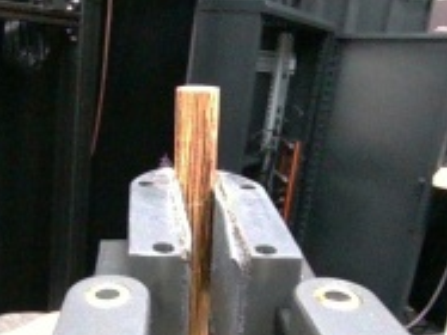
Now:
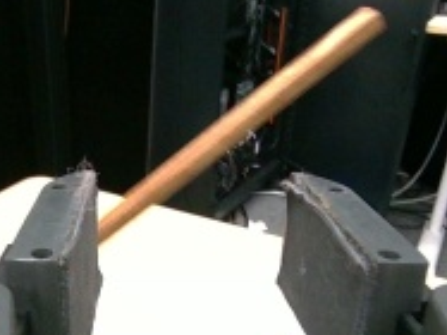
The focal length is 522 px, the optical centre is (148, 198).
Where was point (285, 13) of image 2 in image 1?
[299, 146]
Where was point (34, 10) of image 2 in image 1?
[66, 128]
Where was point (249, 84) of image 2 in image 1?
hidden
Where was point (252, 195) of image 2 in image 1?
hidden
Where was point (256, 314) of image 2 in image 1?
out of view
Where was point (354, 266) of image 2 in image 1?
on the gripper
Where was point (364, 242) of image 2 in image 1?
on the gripper
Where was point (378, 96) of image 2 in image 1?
[386, 235]
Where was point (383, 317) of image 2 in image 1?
on the gripper
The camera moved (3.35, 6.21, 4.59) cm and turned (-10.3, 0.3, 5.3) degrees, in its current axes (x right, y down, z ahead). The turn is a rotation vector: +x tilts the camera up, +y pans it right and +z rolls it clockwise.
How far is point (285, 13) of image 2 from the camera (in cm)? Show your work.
Same point in image 1: (299, 146)
Lens distortion: small
Without the rotation = (299, 146) rotated by (10.3, -0.3, -5.3) degrees = (292, 34)
Disparity in y = 34 - 13 = 21 px
Pixels from centre = 34 - 198 = -164 px
Depth = (focal length * move down - pixels from centre * move ahead) / disparity = (522 * 6.21 - (-164) * 4.59) / 21 = (3241.62 - (-752.76)) / 21 = 3994.38 / 21 = 190.2 cm
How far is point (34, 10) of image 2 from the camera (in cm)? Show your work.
Same point in image 1: (66, 128)
Lens distortion: small
Without the rotation = (66, 128) rotated by (10.3, -0.3, -5.3) degrees = (49, 38)
Disparity in y = 38 - 10 = 28 px
Pixels from centre = 38 - 198 = -160 px
Depth = (focal length * move down - pixels from centre * move ahead) / disparity = (522 * 6.21 - (-160) * 4.59) / 28 = (3241.62 - (-734.4)) / 28 = 3976.02 / 28 = 142.0 cm
